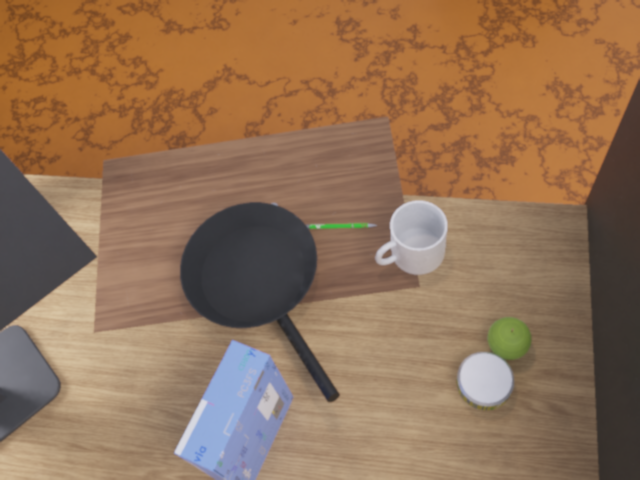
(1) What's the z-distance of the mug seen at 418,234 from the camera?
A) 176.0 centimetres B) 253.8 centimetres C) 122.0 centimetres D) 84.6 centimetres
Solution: C
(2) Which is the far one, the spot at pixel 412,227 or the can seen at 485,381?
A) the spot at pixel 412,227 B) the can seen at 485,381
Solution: A
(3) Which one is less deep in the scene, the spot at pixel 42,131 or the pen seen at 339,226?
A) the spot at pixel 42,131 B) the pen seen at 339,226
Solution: B
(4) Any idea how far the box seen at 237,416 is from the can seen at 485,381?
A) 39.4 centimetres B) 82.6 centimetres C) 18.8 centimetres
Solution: A
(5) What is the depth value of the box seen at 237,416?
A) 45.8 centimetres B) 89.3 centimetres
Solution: B
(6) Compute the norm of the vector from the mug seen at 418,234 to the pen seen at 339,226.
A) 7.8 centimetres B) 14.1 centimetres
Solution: B
